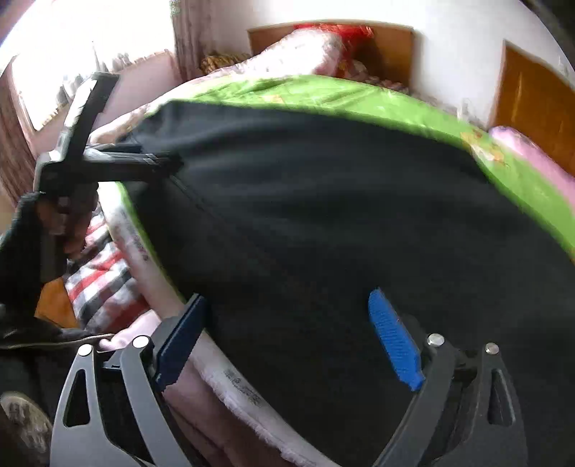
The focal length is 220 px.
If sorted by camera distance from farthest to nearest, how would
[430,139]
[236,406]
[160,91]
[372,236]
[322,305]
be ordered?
[160,91], [430,139], [372,236], [322,305], [236,406]

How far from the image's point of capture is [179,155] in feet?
0.798

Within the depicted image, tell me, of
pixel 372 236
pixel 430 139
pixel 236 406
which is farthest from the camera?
pixel 430 139

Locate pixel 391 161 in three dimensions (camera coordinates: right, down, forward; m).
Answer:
(0.099, -0.074, 0.190)

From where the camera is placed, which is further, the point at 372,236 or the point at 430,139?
the point at 430,139

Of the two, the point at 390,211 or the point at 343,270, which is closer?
the point at 343,270

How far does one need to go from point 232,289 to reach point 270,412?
7.6 cm

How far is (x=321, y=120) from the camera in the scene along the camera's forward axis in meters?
0.245

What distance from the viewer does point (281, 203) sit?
17.1cm

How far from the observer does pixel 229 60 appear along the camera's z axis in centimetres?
154.6

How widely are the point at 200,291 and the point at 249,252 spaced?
1.66 inches

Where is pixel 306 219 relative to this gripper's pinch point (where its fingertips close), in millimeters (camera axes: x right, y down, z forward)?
(11, -50, 30)

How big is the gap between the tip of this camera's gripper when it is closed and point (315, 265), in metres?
0.025

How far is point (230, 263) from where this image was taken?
14.2cm

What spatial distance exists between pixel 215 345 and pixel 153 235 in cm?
11.3

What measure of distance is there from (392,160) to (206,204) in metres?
0.178

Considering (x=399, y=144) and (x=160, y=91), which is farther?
(x=160, y=91)

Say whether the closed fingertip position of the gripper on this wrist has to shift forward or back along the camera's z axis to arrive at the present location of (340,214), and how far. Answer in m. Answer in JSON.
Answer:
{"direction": "forward", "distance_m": 0.029}

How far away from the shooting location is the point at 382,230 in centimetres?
14.5

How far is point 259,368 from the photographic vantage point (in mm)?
102

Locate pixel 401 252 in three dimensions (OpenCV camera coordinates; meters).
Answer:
(0.073, 0.009, 0.133)

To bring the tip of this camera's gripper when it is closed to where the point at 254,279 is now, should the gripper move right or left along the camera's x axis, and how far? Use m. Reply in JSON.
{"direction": "left", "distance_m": 0.022}

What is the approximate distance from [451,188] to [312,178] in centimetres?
13.2

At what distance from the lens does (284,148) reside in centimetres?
21.9

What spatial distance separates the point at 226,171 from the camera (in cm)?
20.4

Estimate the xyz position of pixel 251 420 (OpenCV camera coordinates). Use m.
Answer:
(-0.019, 0.091, 0.082)

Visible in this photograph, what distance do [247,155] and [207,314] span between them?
0.165 m
